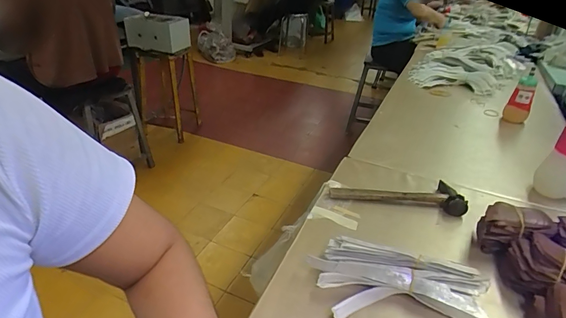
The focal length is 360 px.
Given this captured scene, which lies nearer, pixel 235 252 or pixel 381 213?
pixel 381 213

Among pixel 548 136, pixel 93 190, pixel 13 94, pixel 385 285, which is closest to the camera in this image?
pixel 13 94

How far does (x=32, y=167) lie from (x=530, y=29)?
2.616 m

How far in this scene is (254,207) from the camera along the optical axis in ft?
5.820

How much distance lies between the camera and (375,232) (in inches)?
24.79

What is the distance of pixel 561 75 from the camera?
58.31 inches

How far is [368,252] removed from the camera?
1.703ft

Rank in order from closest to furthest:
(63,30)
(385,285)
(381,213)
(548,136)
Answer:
1. (385,285)
2. (381,213)
3. (548,136)
4. (63,30)

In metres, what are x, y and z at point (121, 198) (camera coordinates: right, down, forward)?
(-0.119, 0.029, 0.268)

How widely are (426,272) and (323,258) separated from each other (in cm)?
14.0

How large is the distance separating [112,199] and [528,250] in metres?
0.547

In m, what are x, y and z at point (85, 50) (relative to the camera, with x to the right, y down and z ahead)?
(-0.834, -0.457, 1.536)

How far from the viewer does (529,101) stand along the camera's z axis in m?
1.042

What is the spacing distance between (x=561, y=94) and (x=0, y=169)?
1.611 m

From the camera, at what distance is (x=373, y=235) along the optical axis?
2.057 ft

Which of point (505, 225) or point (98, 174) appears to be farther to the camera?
point (505, 225)

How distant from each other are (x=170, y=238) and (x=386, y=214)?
0.425 m

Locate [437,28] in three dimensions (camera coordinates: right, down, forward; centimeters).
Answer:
(84.0, -70.6, 197.7)

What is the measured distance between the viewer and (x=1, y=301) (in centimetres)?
18.8

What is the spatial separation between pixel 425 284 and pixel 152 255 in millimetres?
347

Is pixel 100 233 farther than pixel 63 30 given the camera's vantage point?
No

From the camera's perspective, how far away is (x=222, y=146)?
2.149 meters

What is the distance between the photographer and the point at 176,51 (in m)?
2.047
